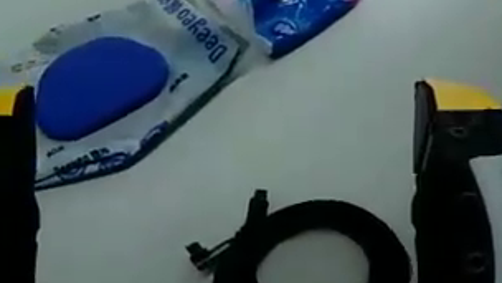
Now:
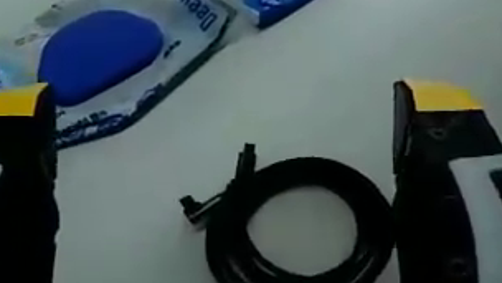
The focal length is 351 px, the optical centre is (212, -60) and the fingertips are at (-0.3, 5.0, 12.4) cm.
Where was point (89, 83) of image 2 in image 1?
[90, 117]
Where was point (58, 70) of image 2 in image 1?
[57, 101]
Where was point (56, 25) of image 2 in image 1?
[55, 52]
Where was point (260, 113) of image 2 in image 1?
[270, 152]
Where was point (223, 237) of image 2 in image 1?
out of view
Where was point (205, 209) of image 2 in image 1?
[213, 256]
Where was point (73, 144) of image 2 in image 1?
[73, 182]
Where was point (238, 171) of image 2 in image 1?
[249, 217]
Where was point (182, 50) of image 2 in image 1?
[189, 84]
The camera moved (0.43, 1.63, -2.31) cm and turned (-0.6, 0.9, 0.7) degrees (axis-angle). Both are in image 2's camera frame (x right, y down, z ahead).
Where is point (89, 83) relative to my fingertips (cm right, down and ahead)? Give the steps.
Same point in image 1: (90, 117)
Lens distortion: too large to triangulate
Depth ≈ 23.5 cm
Right of the camera ≈ -9.2 cm
Down from the camera ≈ 10.7 cm
Offset = (right, down, depth) - fingertips = (-9.2, 10.7, 23.5) - (-0.3, 5.0, 12.4) = (-8.9, 5.7, 11.1) cm
Between the fingers? no
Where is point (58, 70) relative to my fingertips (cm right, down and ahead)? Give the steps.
Same point in image 1: (57, 101)
Lens distortion: too large to triangulate
Depth ≈ 24.2 cm
Right of the camera ≈ -12.1 cm
Down from the camera ≈ 10.1 cm
Offset = (right, down, depth) - fingertips = (-12.1, 10.1, 24.2) - (-0.3, 5.0, 12.4) = (-11.8, 5.1, 11.8) cm
Between the fingers? no
